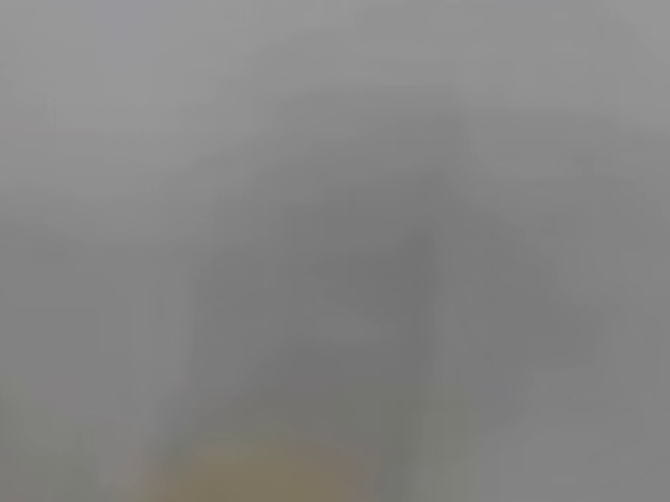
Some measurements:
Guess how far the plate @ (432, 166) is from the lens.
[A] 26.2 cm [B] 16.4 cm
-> A
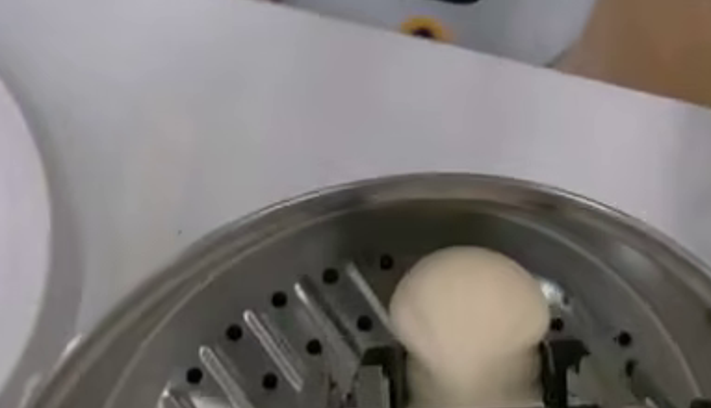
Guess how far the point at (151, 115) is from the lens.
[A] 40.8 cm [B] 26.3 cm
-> A
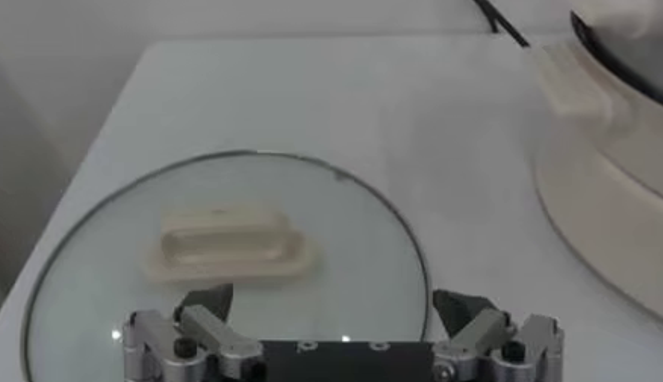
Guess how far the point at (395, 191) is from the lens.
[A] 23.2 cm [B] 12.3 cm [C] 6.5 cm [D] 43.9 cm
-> D
